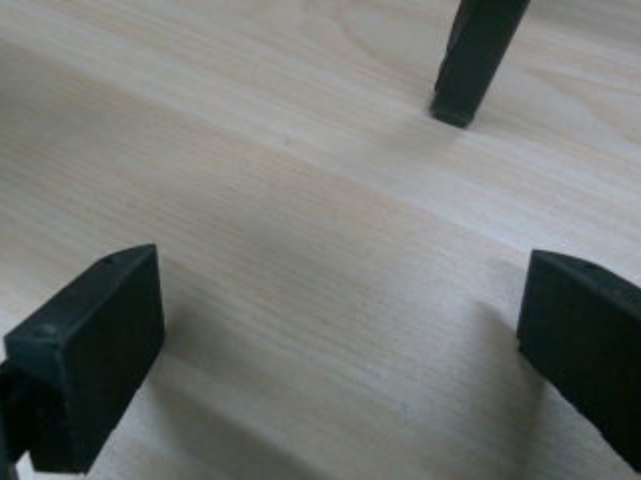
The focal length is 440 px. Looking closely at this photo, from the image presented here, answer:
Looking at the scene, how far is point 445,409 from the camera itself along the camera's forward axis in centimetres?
12.5

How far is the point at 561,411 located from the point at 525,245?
5.5 cm

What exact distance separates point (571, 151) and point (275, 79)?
122mm

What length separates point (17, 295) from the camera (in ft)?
0.435

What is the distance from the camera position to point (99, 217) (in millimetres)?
145

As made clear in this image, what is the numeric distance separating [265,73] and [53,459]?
156 millimetres

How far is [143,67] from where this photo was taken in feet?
0.593

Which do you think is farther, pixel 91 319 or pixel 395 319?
pixel 395 319

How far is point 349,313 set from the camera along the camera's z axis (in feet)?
0.444

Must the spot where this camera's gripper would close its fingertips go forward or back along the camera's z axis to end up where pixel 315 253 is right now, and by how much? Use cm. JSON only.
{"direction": "forward", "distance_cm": 3.1}

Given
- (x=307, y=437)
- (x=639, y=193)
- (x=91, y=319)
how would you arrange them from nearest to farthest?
(x=91, y=319), (x=307, y=437), (x=639, y=193)

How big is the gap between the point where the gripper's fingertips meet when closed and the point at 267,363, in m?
0.038

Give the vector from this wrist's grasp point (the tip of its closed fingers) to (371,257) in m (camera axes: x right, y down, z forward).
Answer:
(0.013, -0.001, 0.032)

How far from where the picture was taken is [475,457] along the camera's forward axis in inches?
4.72

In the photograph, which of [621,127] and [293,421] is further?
[621,127]

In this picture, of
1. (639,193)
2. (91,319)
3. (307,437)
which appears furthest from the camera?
(639,193)

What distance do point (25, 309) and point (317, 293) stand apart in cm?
9.1

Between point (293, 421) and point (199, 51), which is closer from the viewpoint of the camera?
point (293, 421)

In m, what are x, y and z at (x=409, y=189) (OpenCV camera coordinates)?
(0.032, -0.018, 0.158)

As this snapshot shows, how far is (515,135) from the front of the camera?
0.585ft

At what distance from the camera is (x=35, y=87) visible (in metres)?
0.175

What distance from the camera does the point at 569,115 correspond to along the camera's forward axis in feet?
0.605

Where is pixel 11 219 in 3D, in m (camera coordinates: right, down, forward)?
(-0.107, -0.007, 0.144)

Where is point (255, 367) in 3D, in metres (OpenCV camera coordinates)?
(-0.019, 0.037, 0.126)

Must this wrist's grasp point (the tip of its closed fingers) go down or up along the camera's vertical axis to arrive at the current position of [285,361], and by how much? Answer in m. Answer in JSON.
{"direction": "down", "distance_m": 0.029}

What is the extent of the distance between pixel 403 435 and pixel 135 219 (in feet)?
0.360

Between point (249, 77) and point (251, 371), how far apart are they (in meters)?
0.120
